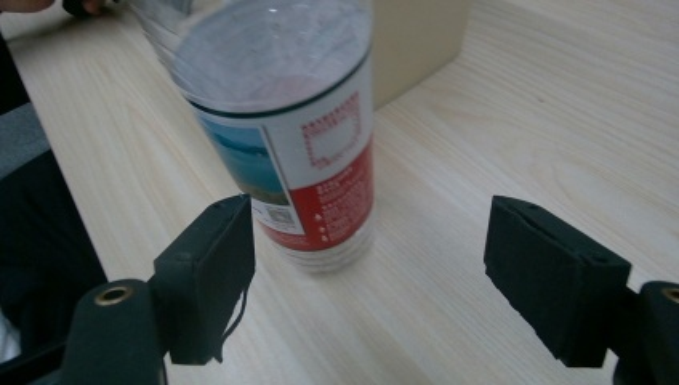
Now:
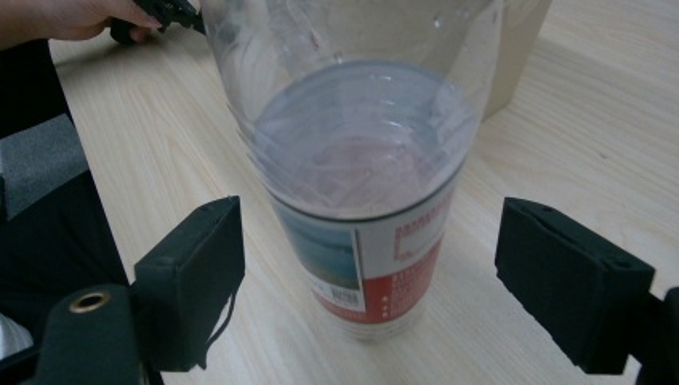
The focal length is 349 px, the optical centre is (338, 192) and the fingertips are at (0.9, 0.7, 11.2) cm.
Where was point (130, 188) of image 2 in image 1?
[90, 155]
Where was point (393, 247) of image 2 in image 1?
[305, 149]
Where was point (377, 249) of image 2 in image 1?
[290, 150]
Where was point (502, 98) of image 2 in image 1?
[448, 50]
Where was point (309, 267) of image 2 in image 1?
[242, 186]
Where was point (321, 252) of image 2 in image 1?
[243, 161]
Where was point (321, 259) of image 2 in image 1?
[246, 170]
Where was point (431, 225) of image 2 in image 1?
[342, 129]
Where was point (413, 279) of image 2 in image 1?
[342, 196]
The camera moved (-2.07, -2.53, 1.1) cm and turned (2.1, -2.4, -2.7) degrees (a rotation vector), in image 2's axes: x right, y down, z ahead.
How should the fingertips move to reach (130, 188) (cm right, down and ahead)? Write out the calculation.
Match in image 1: (90, 155)
Lens distortion: small
Without the rotation = (90, 155) rotated by (-2.1, 2.4, 2.7) degrees = (114, 158)
Disparity in y = 158 - 188 = -30 px
Pixels from centre = 158 - 192 = -34 px
Depth = (focal length × move down - pixels from centre × move ahead) / disparity = (349 × (-2.53) - (-34) × 1.1) / (-30) = (-882.97 - (-37.4)) / (-30) = -845.57 / (-30) = 28.2 cm
Right of the camera ≈ -17.0 cm
Down from the camera ≈ -0.3 cm
From the fingertips = (right, down, depth) - fingertips = (-17.0, -0.3, 28.2) - (0.9, 0.7, 11.2) = (-17.9, -1.0, 17.0) cm
Is that point where the fingertips would close? no
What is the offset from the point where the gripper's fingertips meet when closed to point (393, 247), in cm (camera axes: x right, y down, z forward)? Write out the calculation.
Match in image 1: (305, 149)
Lens distortion: small
Without the rotation = (305, 149) rotated by (-2.1, 2.4, 2.7) degrees = (322, 161)
Disparity in y = 161 - 247 = -86 px
Pixels from centre = 161 - 192 = -31 px
Depth = (focal length × move down - pixels from centre × move ahead) / disparity = (349 × (-2.53) - (-31) × 1.1) / (-86) = (-882.97 - (-34.1)) / (-86) = -848.87 / (-86) = 9.9 cm
Right of the camera = (x - centre x) × depth / focal length = (393 - 338) × 9.9 / 349 = 1.6 cm
Down from the camera = (y - centre y) × depth / focal length = (247 - 192) × 9.9 / 349 = 1.6 cm
From the fingertips = (right, down, depth) - fingertips = (1.6, 1.6, 9.9) - (0.9, 0.7, 11.2) = (0.7, 0.9, -1.3) cm
Is that point where the fingertips would close? yes
